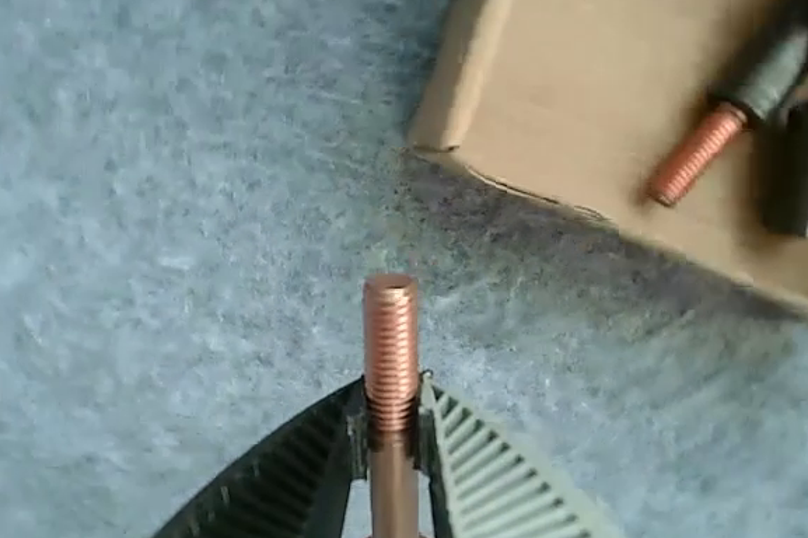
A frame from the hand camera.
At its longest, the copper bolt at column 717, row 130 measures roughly 4 cm.
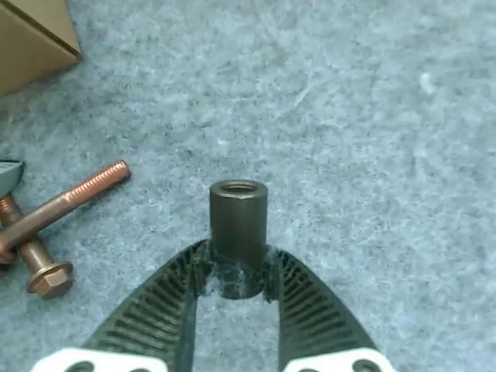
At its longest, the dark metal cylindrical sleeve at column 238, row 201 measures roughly 4 cm.
